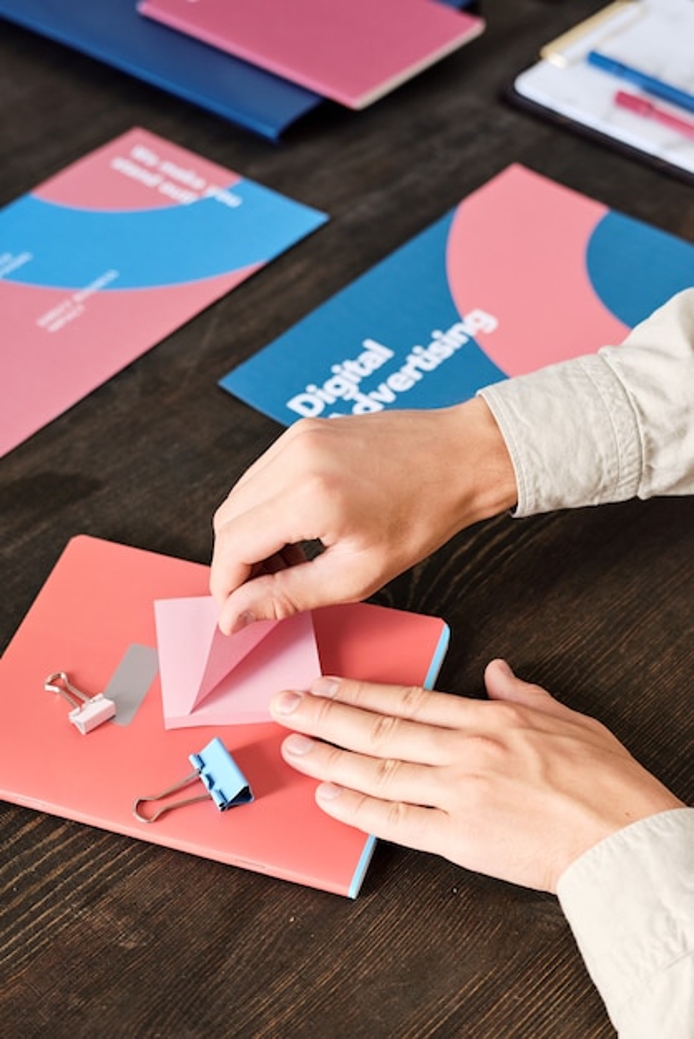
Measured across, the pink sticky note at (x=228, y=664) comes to 3.0 inches.
